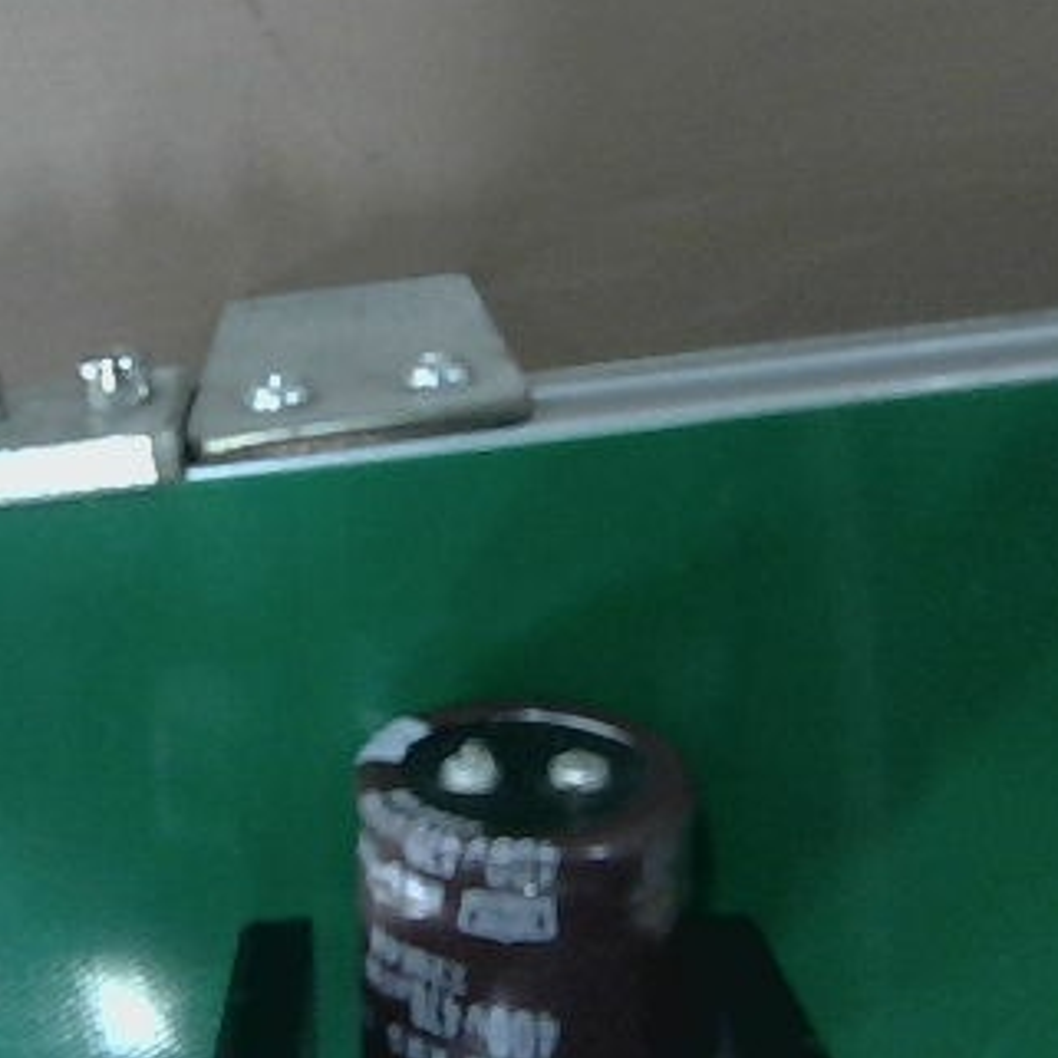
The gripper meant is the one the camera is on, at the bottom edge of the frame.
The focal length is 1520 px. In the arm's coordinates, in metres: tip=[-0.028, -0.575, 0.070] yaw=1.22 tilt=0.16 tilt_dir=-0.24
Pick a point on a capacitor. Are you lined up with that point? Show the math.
Capacitor: pixel (522, 957)
Where the gripper would land: (493, 1010)
Error right in the image ≈ 0.000 m
Error up in the image ≈ 0.022 m
Image right, in the arm's axes = (cos(yaw), sin(yaw)) = (cos(1.22), sin(1.22)) = (0.344, 0.939)
Image up, in the arm's axes = (-sin(yaw), cos(yaw)) = (-0.939, 0.344)
Move = error right * image right + error up * image up = 0.000 * (0.344, 0.939) + 0.022 * (-0.939, 0.344) = (-0.021, 0.008) m
Target = tip + move = (-0.028, -0.575) + (-0.021, 0.008) = (-0.049, -0.567) m
Length of the move = sqrt((-0.021)^2 + 0.008^2) = 0.022 m
Lined up (within 0.02 m)? 0.022 >= 0.02, so no
